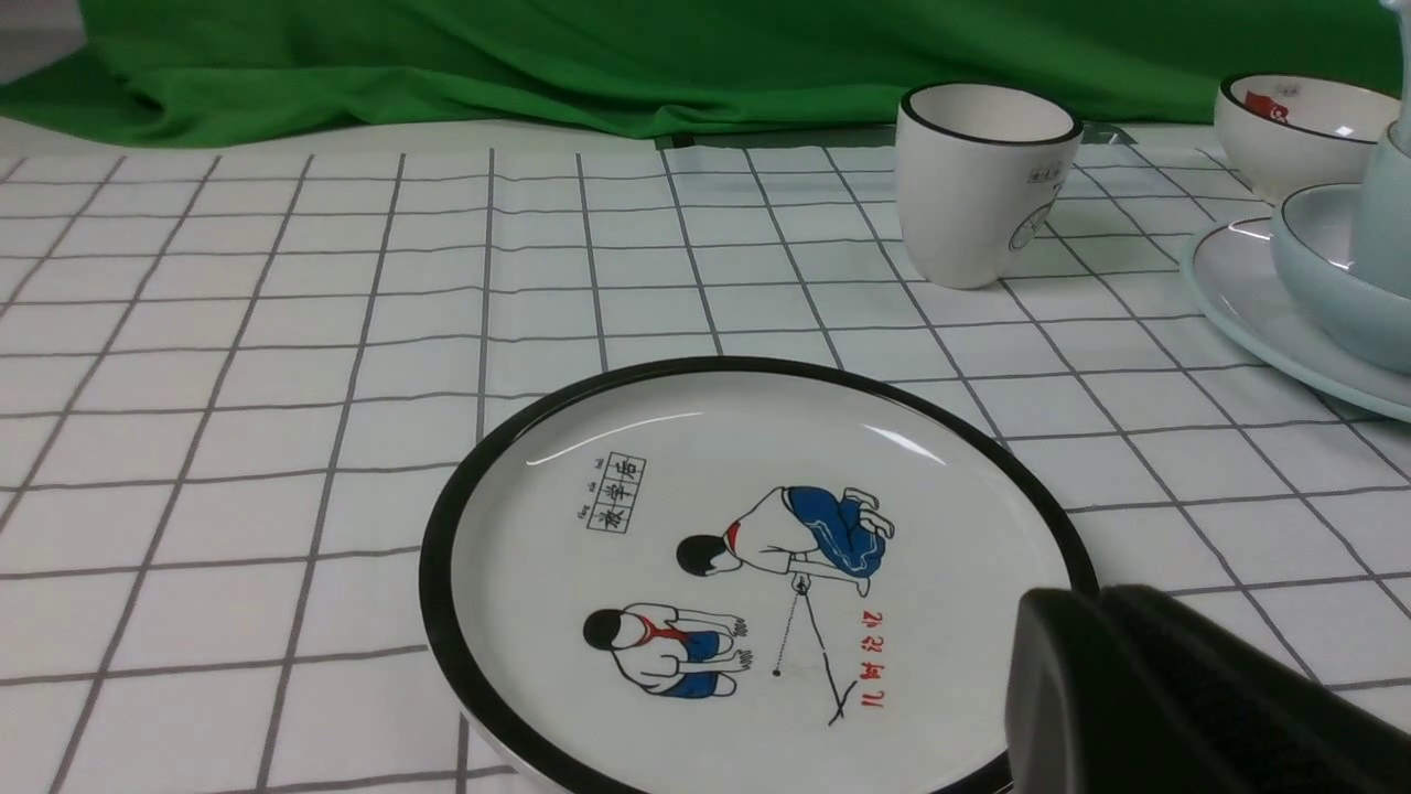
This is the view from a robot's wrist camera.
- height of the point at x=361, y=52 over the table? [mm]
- 36 millimeters
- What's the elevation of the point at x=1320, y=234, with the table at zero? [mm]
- 36 millimeters
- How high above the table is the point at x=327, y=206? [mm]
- 0 millimeters
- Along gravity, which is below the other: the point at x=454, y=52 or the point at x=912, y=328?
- The point at x=912, y=328
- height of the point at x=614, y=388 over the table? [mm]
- 22 millimeters
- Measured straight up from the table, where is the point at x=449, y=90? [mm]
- 17 millimeters
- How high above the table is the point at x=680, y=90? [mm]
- 19 millimeters
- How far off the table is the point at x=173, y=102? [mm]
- 20 millimeters
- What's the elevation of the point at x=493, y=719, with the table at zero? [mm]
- 22 millimeters
